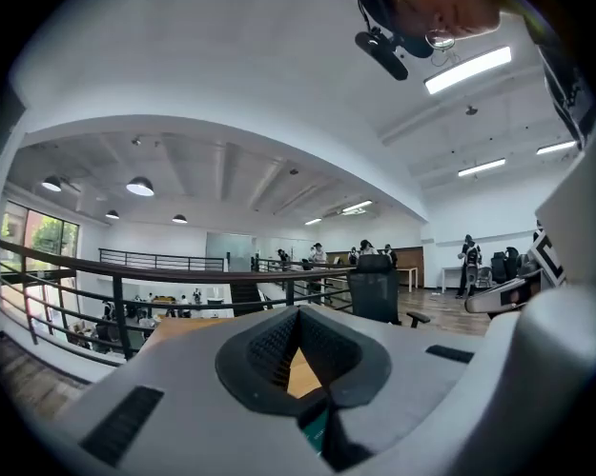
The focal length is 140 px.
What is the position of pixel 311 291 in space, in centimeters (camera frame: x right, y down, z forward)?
(29.5, 119.6, 306.4)

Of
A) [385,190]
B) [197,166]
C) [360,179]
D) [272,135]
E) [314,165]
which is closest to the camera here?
[272,135]

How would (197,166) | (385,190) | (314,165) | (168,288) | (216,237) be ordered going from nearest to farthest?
(314,165), (385,190), (197,166), (168,288), (216,237)

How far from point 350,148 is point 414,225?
390.5cm

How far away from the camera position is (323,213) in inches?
245.64

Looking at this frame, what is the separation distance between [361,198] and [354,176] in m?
3.65

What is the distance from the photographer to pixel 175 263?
4.54 meters

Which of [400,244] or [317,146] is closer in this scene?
[317,146]

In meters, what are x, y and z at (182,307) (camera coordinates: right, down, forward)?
(-0.762, 0.462, 0.748)

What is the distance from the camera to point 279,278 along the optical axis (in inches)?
42.69

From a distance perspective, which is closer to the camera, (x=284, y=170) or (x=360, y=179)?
(x=360, y=179)

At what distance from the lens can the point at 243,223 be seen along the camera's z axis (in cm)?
590.3

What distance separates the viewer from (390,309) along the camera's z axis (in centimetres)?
107.6

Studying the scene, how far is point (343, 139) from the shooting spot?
1704 millimetres

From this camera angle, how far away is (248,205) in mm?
6031

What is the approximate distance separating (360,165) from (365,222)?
402.7 cm

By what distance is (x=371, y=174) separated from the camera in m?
1.90

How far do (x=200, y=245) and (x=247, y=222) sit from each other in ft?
7.02

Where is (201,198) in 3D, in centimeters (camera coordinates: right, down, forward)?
(-394.4, -161.5, 512.6)

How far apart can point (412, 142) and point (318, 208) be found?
4202 mm

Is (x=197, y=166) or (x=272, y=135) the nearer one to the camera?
(x=272, y=135)

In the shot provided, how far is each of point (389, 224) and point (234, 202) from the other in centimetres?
623.8

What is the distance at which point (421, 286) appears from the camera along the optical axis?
11.906ft
